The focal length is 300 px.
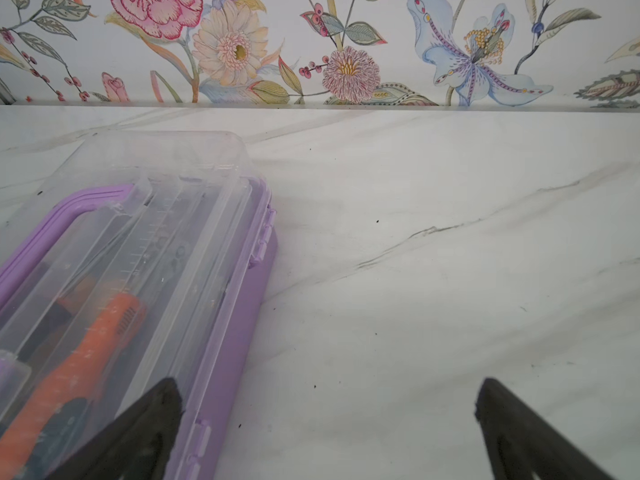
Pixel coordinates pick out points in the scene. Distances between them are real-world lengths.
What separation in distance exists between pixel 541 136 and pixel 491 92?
10.9 cm

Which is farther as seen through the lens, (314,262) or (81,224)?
(314,262)

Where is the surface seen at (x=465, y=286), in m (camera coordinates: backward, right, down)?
(-0.277, 0.133, 0.039)

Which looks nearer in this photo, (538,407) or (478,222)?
(538,407)

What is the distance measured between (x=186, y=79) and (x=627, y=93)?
2.260 feet

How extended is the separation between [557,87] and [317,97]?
14.21 inches

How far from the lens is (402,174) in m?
0.37

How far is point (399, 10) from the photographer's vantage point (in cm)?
39.0

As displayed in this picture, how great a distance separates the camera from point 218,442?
0.716 feet

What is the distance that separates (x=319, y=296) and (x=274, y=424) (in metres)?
0.10

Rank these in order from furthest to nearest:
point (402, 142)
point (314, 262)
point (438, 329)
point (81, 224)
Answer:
point (402, 142) > point (314, 262) > point (438, 329) > point (81, 224)

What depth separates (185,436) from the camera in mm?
172

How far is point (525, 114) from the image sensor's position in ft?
1.34

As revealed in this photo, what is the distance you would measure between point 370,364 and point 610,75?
1.626ft

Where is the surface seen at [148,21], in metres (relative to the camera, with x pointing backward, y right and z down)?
(-0.466, -0.269, -0.323)

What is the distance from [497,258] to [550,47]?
0.31 metres

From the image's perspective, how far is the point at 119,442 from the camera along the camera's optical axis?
0.07 meters

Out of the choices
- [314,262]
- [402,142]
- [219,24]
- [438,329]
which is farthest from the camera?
[219,24]

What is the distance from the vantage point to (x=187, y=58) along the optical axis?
500 mm

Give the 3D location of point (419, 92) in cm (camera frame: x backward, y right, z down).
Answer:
(-46.7, 15.8, -22.0)

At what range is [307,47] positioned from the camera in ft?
1.47

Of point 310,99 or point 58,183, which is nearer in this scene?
point 58,183

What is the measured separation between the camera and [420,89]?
46.4 cm
